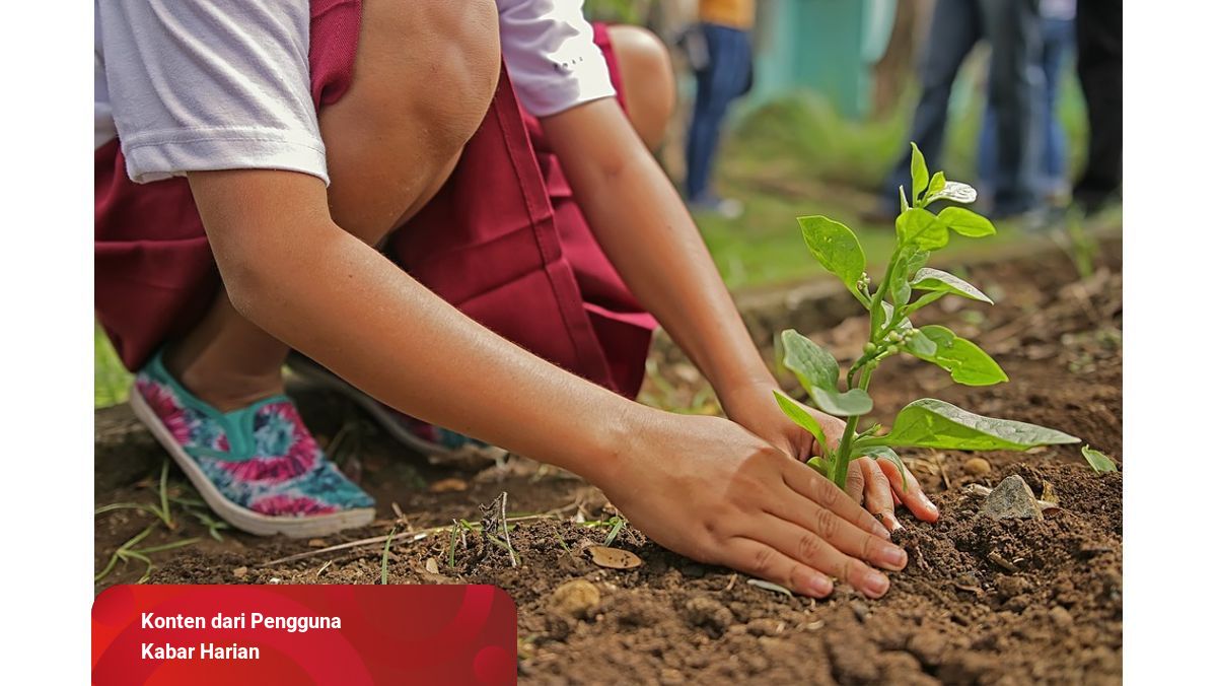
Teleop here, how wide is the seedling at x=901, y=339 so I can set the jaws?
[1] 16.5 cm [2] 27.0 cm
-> [1] 16.5 cm
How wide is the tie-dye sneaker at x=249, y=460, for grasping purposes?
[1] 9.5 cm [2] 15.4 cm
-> [1] 9.5 cm
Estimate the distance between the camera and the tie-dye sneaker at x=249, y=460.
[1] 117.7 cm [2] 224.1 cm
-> [1] 117.7 cm
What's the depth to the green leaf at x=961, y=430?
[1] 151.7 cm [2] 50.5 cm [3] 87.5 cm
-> [3] 87.5 cm
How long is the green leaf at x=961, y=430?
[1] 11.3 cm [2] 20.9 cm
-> [1] 11.3 cm
